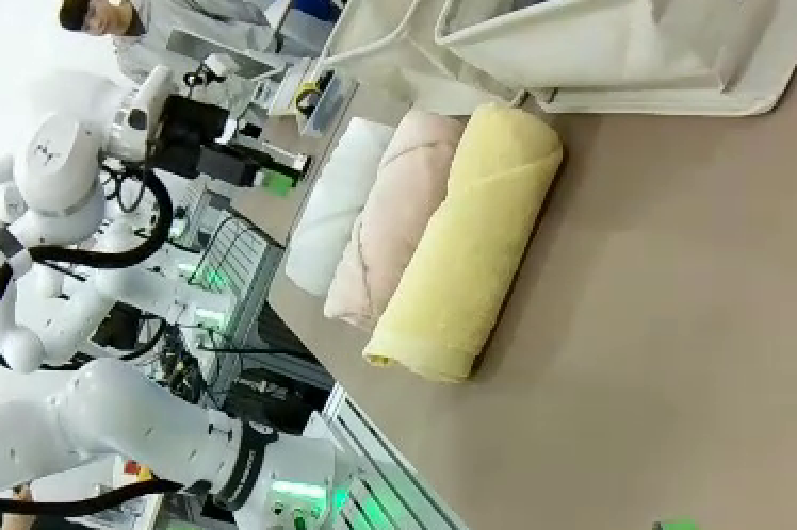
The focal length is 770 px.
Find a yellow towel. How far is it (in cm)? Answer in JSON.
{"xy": [435, 324], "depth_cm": 55.9}
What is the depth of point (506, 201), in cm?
55.4
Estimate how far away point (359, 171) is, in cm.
83.5
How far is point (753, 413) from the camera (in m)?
0.362
